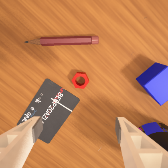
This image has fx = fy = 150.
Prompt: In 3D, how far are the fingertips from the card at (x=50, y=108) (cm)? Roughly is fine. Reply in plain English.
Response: The straight-line distance between the gripper tips and the card at (x=50, y=108) is 11 centimetres.

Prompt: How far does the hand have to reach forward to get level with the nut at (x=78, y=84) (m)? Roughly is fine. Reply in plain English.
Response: Moving straight along its axis, the tool tip reaches the level of the nut at (x=78, y=84) after 0.09 metres.

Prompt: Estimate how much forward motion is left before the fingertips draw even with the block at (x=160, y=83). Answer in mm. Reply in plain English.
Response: For the fingertips to be even with the block at (x=160, y=83), the arm must advance 65 millimetres.

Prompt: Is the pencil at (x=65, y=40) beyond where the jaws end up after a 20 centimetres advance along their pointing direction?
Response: No

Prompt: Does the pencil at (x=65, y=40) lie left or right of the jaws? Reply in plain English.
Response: In the photo, the pencil at (x=65, y=40) is found to the left of the gripper.

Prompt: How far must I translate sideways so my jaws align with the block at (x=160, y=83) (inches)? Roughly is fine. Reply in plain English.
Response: The left/right gap between the gripper fingers and the block at (x=160, y=83) measures 3 inches right.

